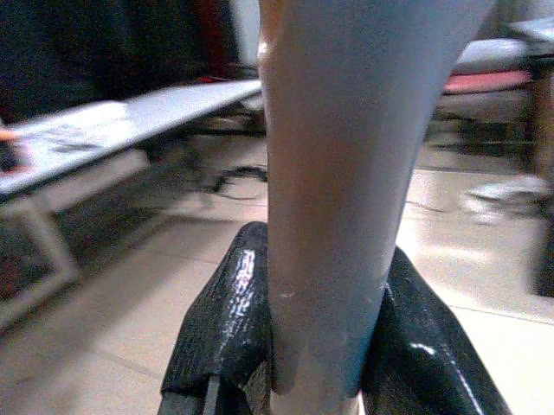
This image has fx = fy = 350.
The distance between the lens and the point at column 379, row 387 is 5.8 centimetres.
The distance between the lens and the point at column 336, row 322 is 5.8 centimetres.
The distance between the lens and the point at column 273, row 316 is 6.3 centimetres.
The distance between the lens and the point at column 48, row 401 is 86.8 centimetres.
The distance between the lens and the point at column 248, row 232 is 7.0 centimetres.
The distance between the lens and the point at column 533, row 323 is 88.0 centimetres.
